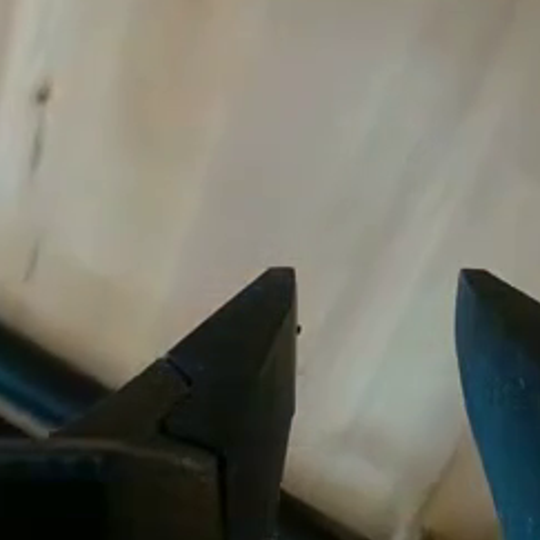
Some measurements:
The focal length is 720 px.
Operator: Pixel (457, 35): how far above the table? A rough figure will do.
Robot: 0 mm
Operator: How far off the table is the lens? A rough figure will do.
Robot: 213 mm
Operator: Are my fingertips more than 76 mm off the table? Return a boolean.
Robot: true
